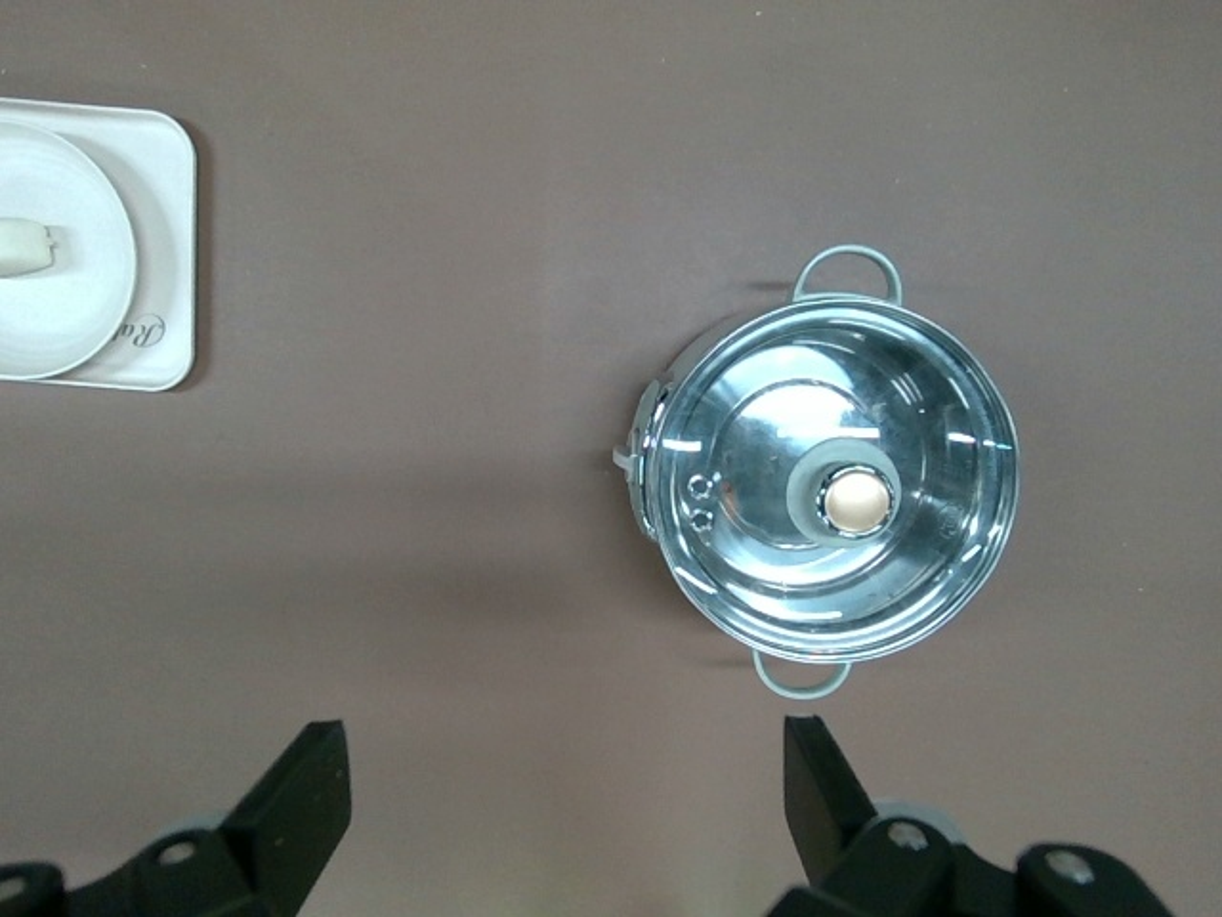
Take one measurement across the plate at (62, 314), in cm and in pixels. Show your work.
Real size ≈ 18.1 cm
Edge pixels: (68, 142), (68, 369)
Apparent size = 369 − 142 = 227 px
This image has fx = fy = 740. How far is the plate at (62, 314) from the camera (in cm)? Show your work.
Depth = focal length × real size / apparent size = 740 × 18.1 / 227 = 59.0 cm
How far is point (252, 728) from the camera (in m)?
0.646
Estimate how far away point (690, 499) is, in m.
0.515
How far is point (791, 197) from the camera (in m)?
0.583
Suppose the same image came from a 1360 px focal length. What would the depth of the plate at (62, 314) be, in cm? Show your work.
Depth = focal length × real size / apparent size = 1360 × 18.1 / 227 = 108.4 cm
